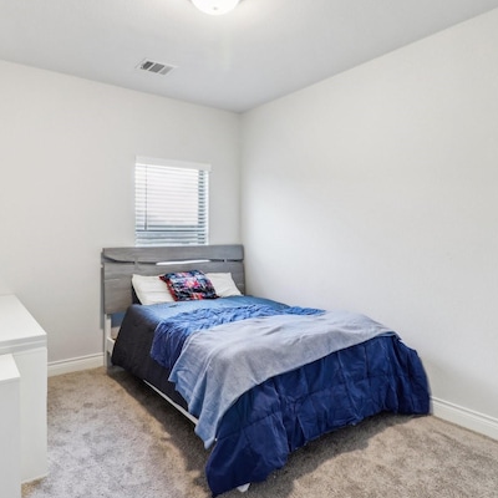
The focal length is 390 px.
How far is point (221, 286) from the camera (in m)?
3.871
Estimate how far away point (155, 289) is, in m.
3.439
